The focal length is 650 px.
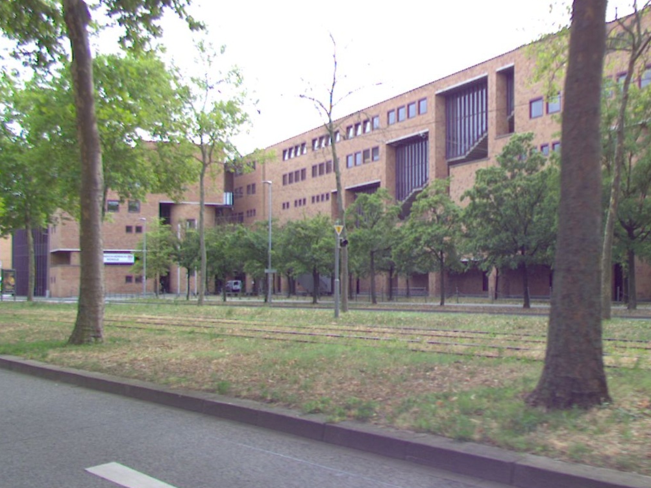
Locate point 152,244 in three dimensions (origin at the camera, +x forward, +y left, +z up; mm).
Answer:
(83560, 20684, -232)

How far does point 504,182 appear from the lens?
33.8m

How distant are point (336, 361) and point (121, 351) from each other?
5.00 meters

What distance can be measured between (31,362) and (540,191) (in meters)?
26.2

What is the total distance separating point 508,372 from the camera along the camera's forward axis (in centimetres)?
830

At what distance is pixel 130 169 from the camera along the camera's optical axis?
41637 millimetres

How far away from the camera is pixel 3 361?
1227cm

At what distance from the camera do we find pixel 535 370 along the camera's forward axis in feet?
27.8

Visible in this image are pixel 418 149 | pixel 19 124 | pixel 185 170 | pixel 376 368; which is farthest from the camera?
pixel 418 149

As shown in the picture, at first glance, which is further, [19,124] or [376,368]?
[19,124]

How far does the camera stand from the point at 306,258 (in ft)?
142

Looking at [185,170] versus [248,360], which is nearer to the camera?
[248,360]

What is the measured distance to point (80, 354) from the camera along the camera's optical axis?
41.0ft

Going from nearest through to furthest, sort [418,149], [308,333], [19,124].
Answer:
[308,333] → [19,124] → [418,149]

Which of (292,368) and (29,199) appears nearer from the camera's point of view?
(292,368)

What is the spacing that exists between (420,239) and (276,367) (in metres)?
26.8

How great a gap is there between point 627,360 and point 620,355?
96cm

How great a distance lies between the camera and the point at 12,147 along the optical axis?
50393 millimetres

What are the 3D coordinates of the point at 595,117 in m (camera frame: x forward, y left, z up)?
(5.50, -2.39, 1.10)

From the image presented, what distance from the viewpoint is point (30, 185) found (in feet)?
173

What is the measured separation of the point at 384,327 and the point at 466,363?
35.2ft

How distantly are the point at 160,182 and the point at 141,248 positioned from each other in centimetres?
3671

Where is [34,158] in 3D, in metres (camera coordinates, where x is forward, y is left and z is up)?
(46.00, 18.64, 5.42)
